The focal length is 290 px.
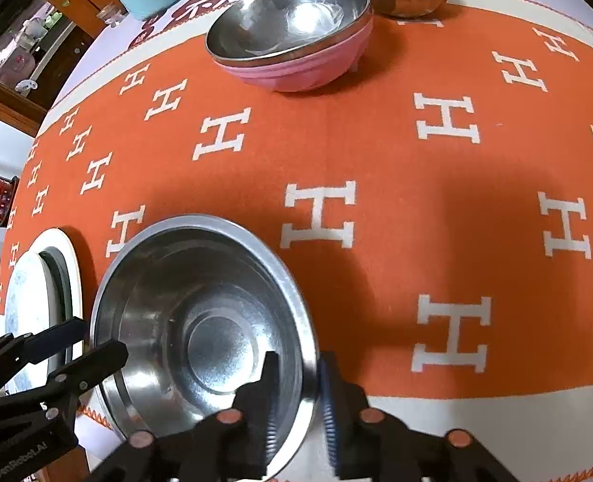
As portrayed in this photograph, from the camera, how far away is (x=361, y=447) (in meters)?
0.062

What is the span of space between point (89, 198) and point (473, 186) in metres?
0.355

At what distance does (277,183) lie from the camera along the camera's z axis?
0.194 m

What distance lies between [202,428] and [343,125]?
194mm

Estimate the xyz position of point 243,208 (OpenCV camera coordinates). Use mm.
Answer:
(-36, -22, 196)

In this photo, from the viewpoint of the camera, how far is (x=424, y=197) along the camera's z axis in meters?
0.164

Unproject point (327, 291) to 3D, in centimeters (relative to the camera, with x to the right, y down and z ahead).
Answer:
(1.8, 2.9, 16.5)

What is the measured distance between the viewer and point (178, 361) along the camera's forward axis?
176mm

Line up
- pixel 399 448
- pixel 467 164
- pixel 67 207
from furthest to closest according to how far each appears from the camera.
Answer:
1. pixel 67 207
2. pixel 467 164
3. pixel 399 448

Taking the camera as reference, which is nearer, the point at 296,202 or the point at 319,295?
the point at 319,295

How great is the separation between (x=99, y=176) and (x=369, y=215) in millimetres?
284

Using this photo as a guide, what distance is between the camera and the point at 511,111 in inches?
6.36

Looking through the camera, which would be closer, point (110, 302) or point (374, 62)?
point (110, 302)

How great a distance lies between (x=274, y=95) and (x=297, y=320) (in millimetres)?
185

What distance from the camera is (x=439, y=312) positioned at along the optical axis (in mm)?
145

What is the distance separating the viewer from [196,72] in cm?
26.3

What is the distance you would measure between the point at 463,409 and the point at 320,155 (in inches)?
7.21

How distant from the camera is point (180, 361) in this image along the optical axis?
0.577 ft

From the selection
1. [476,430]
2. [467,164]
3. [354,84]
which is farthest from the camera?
[354,84]

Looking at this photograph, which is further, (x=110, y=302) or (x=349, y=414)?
(x=110, y=302)

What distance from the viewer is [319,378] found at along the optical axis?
0.106 meters

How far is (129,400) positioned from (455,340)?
207 mm

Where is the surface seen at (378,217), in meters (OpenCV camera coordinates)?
(0.049, -0.015, 0.169)
